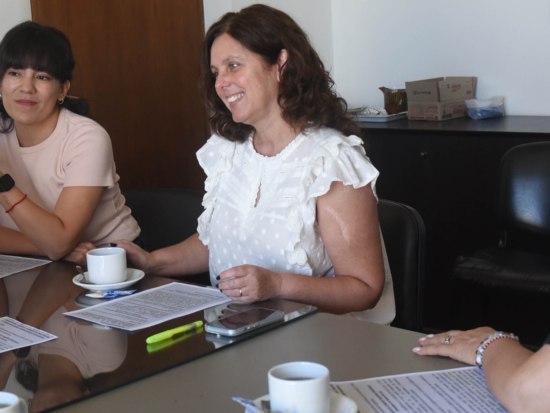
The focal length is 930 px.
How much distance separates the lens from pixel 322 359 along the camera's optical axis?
152 cm

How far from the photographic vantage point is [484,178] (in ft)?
12.3

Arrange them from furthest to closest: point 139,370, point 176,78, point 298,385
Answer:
point 176,78
point 139,370
point 298,385

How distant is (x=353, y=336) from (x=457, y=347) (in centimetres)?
19

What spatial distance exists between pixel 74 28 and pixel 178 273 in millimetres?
1668

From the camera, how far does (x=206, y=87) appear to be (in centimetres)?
235

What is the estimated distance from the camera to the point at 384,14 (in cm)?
454

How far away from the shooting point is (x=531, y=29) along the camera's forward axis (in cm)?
412

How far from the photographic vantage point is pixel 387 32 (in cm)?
454

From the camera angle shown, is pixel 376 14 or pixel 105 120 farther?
pixel 376 14

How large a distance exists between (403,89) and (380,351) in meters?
3.04

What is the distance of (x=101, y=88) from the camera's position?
3781 mm

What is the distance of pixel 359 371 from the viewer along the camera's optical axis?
4.83 ft

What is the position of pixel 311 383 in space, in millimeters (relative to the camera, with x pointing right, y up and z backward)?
(47, -233, -1235)

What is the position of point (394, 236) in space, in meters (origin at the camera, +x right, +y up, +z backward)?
(0.28, -0.07, -2.21)

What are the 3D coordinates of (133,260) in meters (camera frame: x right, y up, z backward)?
(-0.34, -0.13, -2.22)

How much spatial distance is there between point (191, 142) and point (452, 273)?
131 centimetres

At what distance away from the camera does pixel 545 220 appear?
3.28 m

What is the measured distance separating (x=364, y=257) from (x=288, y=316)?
0.34 metres

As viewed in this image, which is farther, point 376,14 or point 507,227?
point 376,14

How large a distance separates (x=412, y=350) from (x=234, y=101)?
846 millimetres

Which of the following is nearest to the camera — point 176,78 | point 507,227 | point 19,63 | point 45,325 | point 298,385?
point 298,385

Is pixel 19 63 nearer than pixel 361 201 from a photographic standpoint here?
No
